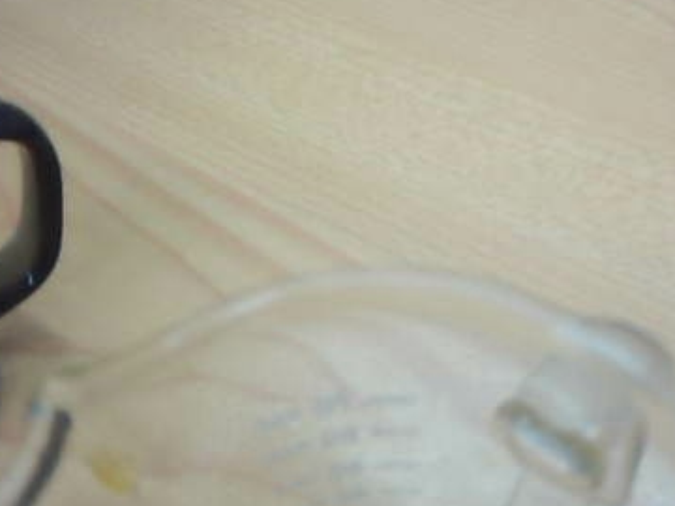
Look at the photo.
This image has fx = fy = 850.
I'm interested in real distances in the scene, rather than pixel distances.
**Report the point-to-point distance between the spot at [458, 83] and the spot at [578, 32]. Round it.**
4 cm.

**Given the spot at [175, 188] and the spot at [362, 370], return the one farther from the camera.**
The spot at [175, 188].

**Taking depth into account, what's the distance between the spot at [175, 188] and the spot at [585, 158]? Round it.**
9 cm.

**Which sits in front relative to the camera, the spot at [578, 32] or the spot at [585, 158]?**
The spot at [585, 158].

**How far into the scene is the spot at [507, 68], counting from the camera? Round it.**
21 cm.

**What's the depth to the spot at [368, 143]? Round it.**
19 cm.

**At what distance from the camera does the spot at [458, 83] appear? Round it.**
21 cm.

